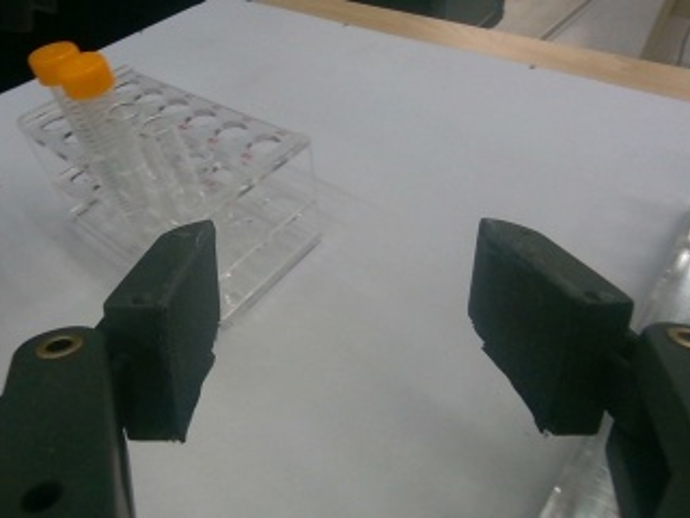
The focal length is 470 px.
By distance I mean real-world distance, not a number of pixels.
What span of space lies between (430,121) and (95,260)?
0.840 ft

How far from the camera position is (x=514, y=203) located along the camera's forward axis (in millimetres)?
296

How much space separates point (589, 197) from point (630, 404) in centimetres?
25.5

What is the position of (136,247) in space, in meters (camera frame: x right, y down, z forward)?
(-0.128, -0.007, 0.280)

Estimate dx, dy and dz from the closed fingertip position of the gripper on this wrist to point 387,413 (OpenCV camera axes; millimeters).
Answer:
(17, 61, 94)

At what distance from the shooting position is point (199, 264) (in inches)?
3.41

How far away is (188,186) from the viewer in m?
0.209

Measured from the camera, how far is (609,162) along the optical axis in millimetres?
319

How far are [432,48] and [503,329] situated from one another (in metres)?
0.416

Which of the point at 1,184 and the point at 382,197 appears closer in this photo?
the point at 382,197

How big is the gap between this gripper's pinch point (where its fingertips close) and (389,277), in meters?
0.149

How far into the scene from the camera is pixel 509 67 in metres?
0.413

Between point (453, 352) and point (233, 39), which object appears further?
point (233, 39)

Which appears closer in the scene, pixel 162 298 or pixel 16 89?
pixel 162 298

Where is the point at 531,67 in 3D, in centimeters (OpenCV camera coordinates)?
(15.9, -16.4, 41.3)

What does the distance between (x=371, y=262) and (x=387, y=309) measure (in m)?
0.034

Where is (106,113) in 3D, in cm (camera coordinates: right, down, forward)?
(-10.1, -6.2, 19.1)

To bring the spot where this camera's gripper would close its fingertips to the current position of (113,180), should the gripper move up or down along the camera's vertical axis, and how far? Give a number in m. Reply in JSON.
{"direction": "up", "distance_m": 0.045}

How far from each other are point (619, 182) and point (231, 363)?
0.260m

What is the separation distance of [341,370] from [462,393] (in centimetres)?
5.5

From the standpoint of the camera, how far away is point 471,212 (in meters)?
0.293

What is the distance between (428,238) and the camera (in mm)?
279

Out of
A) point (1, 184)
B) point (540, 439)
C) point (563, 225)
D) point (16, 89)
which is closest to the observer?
point (540, 439)

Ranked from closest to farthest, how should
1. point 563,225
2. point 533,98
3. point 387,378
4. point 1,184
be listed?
point 387,378 → point 563,225 → point 1,184 → point 533,98

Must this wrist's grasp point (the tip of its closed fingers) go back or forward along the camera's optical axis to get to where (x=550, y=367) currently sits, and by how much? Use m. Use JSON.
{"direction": "back", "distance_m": 0.033}

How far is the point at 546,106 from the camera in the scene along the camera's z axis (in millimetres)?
368

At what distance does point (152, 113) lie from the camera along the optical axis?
256 mm
